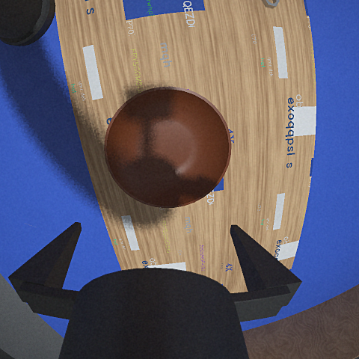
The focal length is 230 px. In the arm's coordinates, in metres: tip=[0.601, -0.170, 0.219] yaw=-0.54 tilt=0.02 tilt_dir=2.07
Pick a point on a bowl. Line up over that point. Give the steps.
Bowl: at (167, 146)
Where the gripper would land: (158, 156)
Offset right in the picture ≈ 0.011 m
Offset up in the picture ≈ 0.014 m
Picture right, in the arm's axes = (cos(yaw), sin(yaw)) = (cos(-0.54), sin(-0.54)) = (0.858, -0.514)
Picture up, in the arm's axes = (-sin(yaw), cos(yaw)) = (0.514, 0.858)
Move = offset right · picture right + offset up · picture up = 0.011 · (0.858, -0.514) + 0.014 · (0.514, 0.858) = (0.017, 0.006) m
New position = tip + move = (0.601, -0.170) + (0.017, 0.006) = (0.618, -0.164) m
Length of the move = √(0.017² + 0.006²) = 0.018 m
Lined up already (within 0.02 m)? 0.018 < 0.02, so yes
